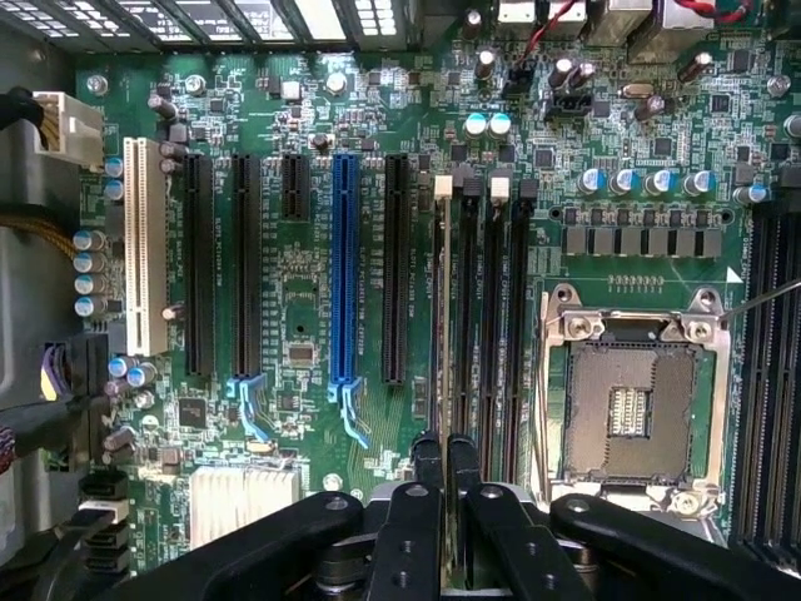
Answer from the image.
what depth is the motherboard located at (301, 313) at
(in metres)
0.205 m.
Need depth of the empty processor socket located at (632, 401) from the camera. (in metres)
0.198 m.
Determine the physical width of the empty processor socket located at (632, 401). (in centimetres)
4.8 cm.
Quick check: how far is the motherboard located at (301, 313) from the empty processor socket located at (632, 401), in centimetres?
14.0 cm.
